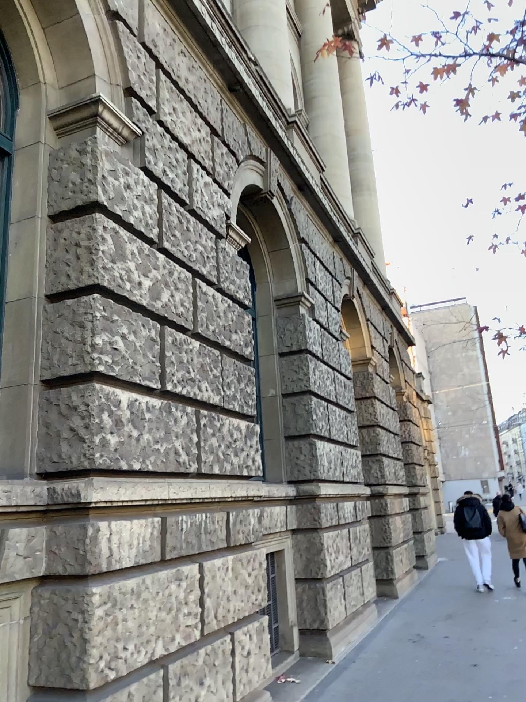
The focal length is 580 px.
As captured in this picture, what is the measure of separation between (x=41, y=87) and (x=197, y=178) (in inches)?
53.2

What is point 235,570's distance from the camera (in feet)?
14.1

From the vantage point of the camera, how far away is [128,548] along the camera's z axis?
3.17 m

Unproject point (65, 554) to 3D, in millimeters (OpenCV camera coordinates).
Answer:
(-1005, 1077, 2980)

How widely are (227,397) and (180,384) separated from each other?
2.38 ft

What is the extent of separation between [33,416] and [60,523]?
0.59 metres

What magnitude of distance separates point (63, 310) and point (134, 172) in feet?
3.56

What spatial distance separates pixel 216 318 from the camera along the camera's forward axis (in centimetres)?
458

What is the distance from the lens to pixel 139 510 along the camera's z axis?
10.7ft

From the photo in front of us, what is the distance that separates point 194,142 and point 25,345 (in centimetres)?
236

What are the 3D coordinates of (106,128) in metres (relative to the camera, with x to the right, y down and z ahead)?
(-0.95, -1.32, 3.57)

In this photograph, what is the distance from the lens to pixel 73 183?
11.6ft

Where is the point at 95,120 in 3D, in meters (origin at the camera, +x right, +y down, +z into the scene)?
(-1.03, -1.38, 3.60)

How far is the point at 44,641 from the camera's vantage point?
9.42 ft

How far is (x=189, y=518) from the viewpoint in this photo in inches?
147

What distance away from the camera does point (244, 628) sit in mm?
4250

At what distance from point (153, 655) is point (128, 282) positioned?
212cm

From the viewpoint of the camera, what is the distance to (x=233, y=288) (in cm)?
498

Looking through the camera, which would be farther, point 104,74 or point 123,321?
point 104,74
